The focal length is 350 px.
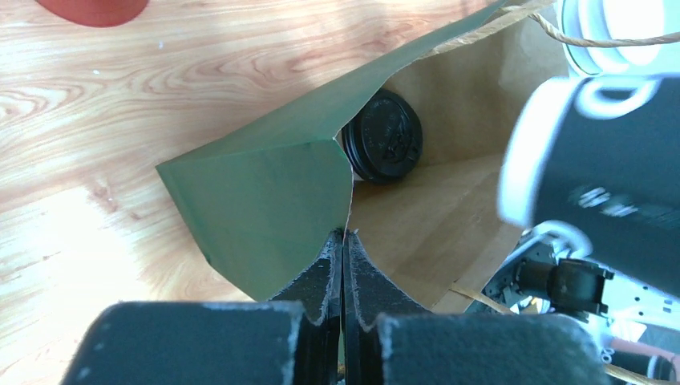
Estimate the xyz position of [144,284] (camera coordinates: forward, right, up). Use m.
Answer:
(0.343, -0.201, -0.088)

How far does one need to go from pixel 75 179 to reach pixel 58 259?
7.4cm

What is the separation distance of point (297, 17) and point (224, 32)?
9.4 cm

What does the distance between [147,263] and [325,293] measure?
0.329 m

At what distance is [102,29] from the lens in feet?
1.058

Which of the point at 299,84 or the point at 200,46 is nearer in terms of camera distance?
the point at 200,46

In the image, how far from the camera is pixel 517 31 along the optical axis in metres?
0.236

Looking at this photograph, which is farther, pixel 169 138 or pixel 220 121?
pixel 220 121

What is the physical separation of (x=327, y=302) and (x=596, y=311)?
21.98 inches

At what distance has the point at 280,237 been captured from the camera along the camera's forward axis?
0.626ft

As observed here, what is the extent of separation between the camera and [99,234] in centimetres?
32.4

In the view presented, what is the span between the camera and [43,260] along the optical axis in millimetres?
304

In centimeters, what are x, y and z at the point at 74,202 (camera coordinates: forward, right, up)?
(31.4, -25.0, -0.6)

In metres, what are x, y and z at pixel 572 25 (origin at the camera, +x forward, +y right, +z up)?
(0.286, 0.189, 0.143)

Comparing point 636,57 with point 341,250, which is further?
point 636,57

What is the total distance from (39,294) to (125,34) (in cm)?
25.3

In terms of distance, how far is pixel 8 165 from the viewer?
292mm

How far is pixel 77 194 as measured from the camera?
1.035 ft

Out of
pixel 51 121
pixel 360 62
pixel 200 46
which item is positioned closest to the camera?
pixel 51 121

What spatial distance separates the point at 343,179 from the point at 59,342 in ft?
1.131

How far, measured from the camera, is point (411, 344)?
3.2 centimetres

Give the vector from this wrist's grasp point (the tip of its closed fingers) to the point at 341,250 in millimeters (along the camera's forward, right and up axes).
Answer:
(-32, 0, -1)

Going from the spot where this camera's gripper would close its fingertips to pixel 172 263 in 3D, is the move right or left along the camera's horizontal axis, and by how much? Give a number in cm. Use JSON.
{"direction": "left", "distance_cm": 17.8}

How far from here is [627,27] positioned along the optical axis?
27.9cm

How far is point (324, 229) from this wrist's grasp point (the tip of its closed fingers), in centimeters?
1.0

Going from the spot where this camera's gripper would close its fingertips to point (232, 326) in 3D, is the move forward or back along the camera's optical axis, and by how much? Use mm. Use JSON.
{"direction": "back", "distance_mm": 117}

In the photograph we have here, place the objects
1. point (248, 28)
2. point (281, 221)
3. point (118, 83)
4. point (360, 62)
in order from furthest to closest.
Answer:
point (360, 62)
point (248, 28)
point (118, 83)
point (281, 221)
